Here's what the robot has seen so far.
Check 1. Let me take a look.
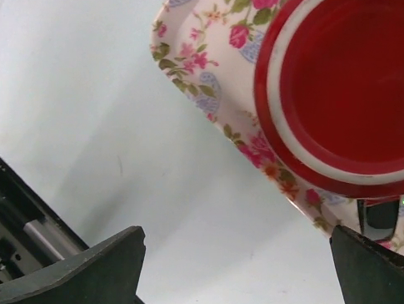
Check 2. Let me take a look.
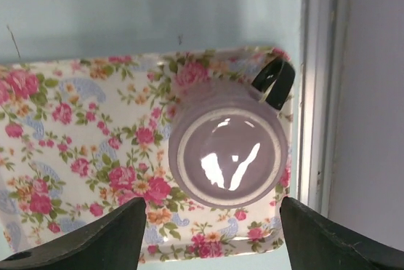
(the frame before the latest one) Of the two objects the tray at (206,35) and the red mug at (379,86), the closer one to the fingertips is the red mug.
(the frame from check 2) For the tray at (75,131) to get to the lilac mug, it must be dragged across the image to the right.
